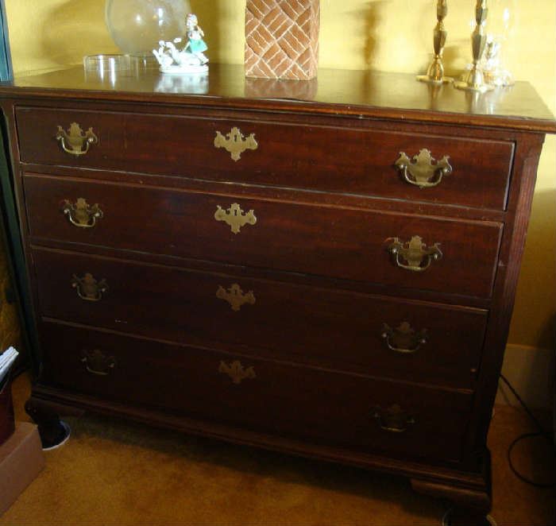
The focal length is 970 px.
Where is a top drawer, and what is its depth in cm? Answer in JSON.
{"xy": [278, 155], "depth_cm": 172.3}
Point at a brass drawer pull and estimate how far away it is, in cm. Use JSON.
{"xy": [423, 168], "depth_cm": 166.3}
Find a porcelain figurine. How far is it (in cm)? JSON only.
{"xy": [186, 53], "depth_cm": 196.3}
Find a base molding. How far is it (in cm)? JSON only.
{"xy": [268, 441], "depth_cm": 195.0}
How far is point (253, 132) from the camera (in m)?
1.720
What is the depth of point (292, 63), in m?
1.900
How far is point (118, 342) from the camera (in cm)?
197.5
